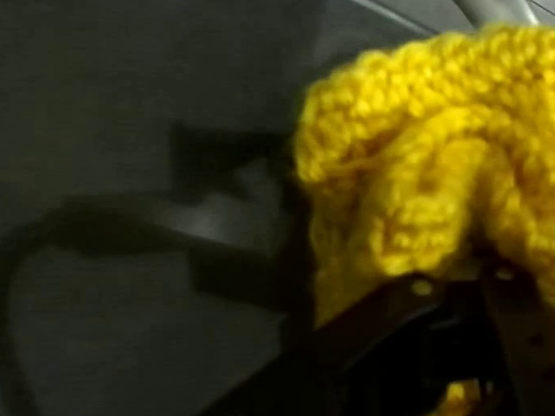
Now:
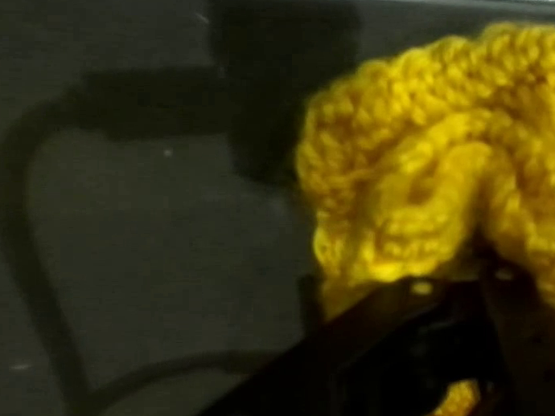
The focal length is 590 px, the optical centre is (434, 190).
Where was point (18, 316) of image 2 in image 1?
out of view
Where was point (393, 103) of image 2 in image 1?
moved
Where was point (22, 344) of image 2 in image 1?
out of view
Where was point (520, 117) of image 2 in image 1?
moved
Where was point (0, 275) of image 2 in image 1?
out of view
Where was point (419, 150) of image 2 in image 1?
moved
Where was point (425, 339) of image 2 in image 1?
on the gripper
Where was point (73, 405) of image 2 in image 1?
out of view
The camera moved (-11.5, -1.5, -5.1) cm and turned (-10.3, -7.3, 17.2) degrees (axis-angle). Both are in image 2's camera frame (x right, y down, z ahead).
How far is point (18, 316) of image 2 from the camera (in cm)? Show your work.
Same point in image 1: out of view, so can't triangulate
Estimated depth ≈ 13.9 cm
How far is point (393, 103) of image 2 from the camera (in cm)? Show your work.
Same point in image 1: it moved, so can't triangulate
Estimated depth ≈ 13.4 cm
